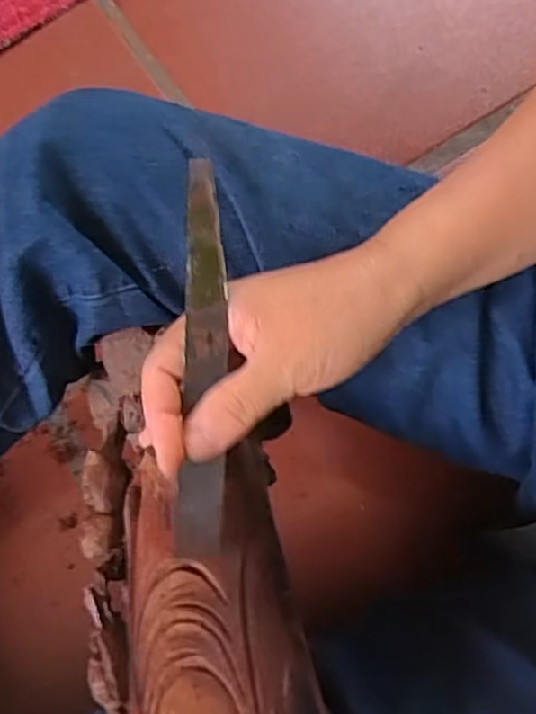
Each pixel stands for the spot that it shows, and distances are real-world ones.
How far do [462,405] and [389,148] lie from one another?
333 millimetres

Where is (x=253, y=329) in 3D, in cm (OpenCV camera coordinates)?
(-0.7, -1.2, 29.1)

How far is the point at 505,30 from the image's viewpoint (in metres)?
0.670

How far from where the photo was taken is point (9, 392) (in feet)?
1.195

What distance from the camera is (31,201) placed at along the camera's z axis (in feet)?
1.062

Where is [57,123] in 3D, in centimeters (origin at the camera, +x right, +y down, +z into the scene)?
(-11.2, -12.4, 34.1)

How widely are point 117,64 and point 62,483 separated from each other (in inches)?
16.05

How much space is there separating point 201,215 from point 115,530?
0.592 ft

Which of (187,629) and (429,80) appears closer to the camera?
(187,629)

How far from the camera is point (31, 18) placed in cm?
64.2

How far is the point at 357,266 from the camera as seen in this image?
29.7 centimetres

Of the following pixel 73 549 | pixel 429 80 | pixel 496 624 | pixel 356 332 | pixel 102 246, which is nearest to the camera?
pixel 356 332

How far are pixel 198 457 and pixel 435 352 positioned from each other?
153 mm

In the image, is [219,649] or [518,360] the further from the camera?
[518,360]

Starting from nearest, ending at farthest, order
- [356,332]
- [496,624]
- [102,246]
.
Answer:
1. [356,332]
2. [102,246]
3. [496,624]

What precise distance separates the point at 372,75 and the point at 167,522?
500 millimetres

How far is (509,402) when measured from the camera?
1.284 feet

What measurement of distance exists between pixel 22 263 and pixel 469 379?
0.795 feet

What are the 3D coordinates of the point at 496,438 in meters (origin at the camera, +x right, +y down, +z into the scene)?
(0.125, 0.042, 0.400)

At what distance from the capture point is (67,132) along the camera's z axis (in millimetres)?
337

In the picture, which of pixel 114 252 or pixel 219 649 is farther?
pixel 114 252

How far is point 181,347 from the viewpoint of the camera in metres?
0.293

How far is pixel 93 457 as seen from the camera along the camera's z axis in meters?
0.381
